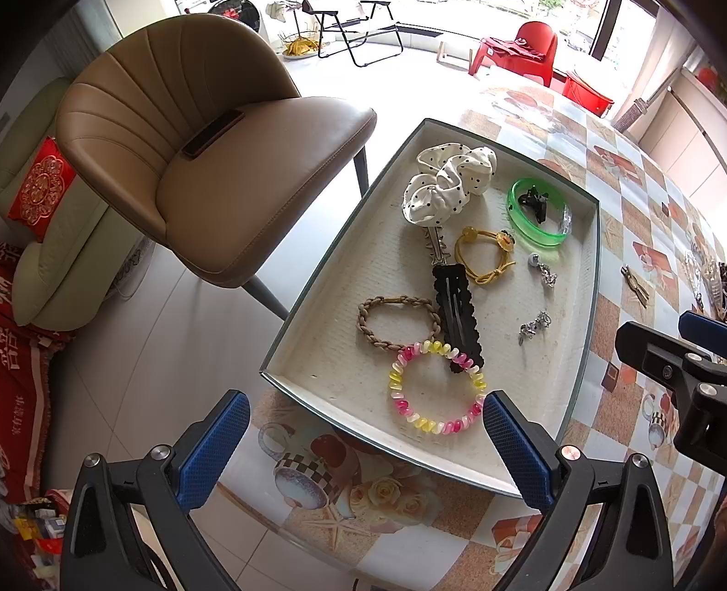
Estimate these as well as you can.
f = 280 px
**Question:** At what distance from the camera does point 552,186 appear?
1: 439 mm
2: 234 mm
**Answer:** 2: 234 mm

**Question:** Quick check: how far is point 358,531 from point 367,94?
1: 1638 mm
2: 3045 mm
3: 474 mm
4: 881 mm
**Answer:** 1: 1638 mm

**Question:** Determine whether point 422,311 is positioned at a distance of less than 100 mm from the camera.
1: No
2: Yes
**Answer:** 1: No

